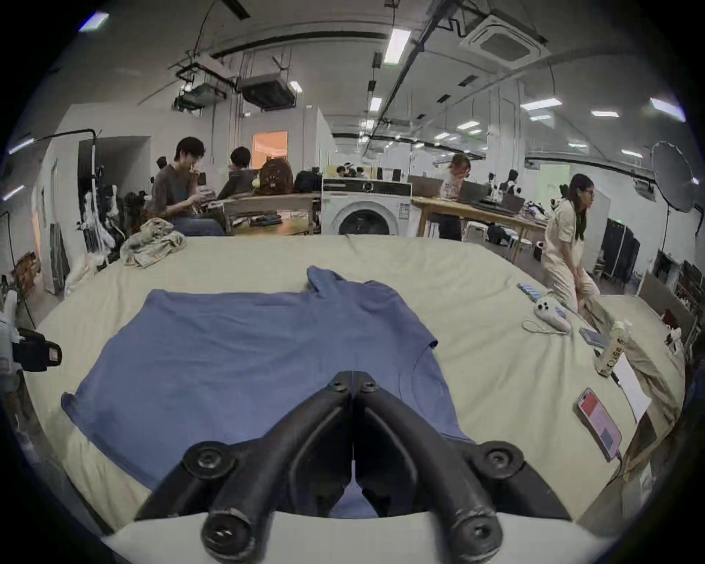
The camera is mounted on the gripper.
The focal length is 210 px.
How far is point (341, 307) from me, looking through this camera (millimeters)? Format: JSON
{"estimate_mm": 409}

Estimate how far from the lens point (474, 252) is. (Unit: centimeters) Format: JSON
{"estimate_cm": 82.8}

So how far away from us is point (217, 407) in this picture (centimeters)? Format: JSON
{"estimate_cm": 20.1}

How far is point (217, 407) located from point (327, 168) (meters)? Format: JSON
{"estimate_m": 7.473}

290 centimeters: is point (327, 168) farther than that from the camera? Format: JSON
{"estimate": true}

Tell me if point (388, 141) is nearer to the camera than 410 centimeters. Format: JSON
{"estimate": false}

